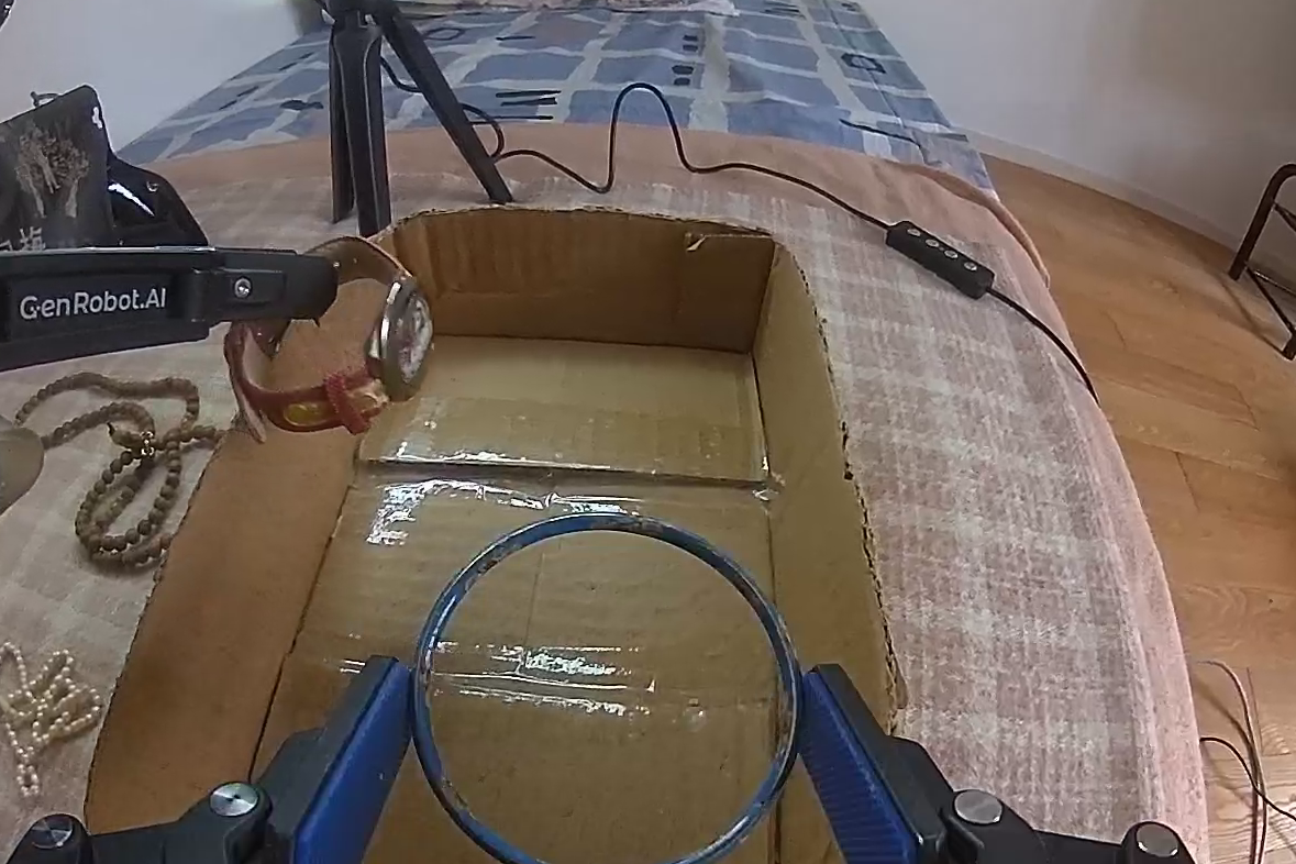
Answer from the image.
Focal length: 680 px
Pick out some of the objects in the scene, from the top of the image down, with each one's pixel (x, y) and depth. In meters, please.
black inline remote: [971, 277]; 0.329 m
brown bead necklace: [131, 424]; 0.281 m

